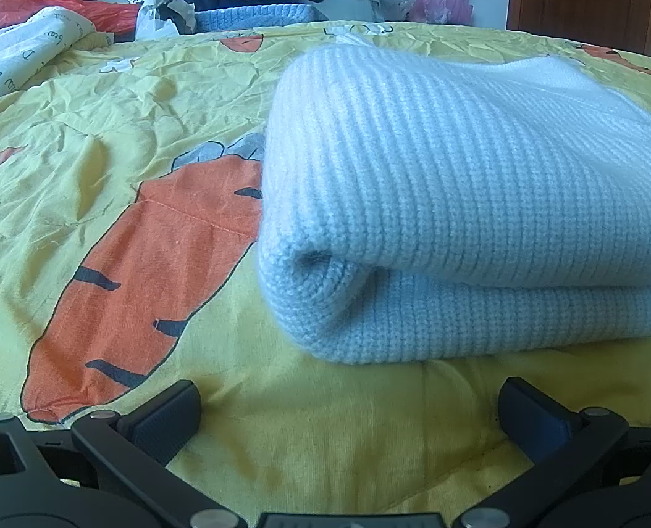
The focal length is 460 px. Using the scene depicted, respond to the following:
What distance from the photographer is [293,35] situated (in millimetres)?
601

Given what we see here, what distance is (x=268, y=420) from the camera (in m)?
0.141

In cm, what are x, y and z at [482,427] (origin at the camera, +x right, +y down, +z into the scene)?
(4.9, 5.2, 13.5)

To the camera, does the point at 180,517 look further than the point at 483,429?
No

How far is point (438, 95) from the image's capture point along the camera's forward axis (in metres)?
0.148

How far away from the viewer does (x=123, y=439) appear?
85mm

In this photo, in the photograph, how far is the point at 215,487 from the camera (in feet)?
0.410

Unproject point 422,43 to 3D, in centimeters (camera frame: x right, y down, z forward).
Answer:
(12.0, -28.1, 53.7)

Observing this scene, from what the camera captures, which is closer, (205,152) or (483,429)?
(483,429)

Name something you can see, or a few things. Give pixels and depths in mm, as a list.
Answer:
- yellow carrot-print bedspread (78, 160): 289 mm
- pale blue knitted sweater (491, 197): 127 mm

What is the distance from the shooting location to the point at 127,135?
12.70 inches

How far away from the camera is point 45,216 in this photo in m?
0.241

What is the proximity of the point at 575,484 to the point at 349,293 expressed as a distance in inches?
3.36

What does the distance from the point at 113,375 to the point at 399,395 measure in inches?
4.06

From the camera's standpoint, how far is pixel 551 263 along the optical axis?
13.0 centimetres

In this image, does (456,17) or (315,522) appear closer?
(315,522)

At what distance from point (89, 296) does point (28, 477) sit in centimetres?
13.8

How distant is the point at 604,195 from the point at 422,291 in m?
0.067
